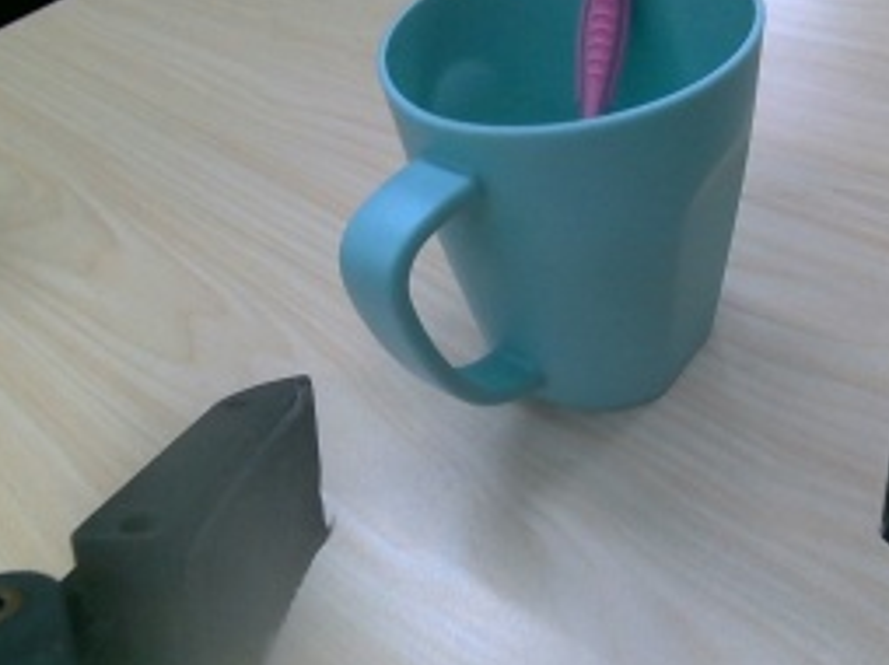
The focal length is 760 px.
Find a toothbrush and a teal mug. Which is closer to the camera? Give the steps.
Toothbrush: at (596, 36), depth ≈ 19.3 cm
Teal mug: at (579, 208), depth ≈ 15.6 cm
Comparison: 15.6 < 19.3
Answer: teal mug
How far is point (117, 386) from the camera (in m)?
0.259
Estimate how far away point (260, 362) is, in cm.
25.7
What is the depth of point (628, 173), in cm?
15.1
